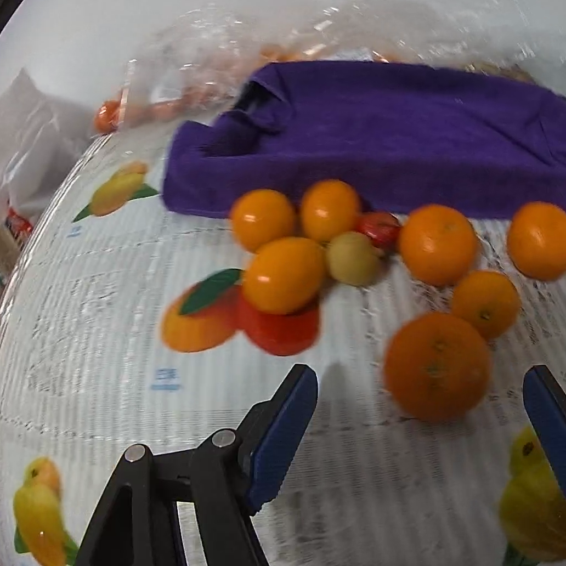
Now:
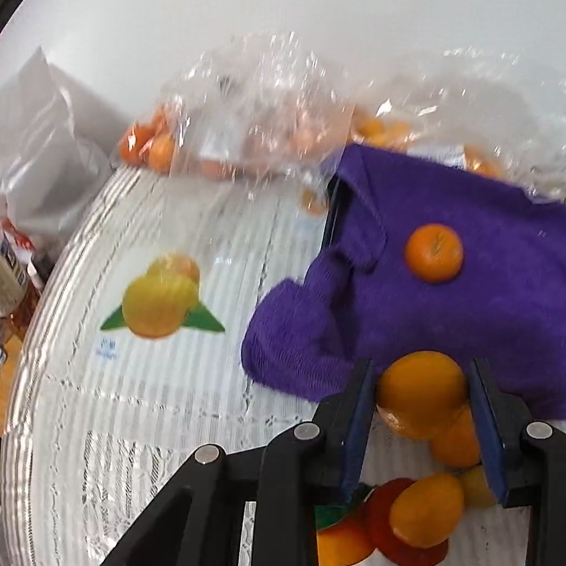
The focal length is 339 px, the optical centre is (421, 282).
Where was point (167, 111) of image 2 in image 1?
[126, 83]
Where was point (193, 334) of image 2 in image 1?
[135, 202]
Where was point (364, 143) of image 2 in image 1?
[277, 60]
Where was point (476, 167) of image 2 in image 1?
[383, 59]
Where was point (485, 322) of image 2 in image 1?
[381, 150]
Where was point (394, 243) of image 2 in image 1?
[302, 117]
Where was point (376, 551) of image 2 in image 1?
[241, 331]
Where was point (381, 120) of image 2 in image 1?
[292, 44]
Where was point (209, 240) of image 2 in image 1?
[158, 149]
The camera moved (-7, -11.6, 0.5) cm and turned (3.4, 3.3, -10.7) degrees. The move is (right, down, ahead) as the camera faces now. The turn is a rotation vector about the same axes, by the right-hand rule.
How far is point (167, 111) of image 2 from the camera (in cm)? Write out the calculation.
In image 1: (126, 83)
Lens distortion: too large to triangulate
Depth by eye ≈ 19.5 cm
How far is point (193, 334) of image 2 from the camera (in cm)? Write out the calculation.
In image 1: (135, 202)
Lens distortion: too large to triangulate
Depth by eye ≈ 16.1 cm
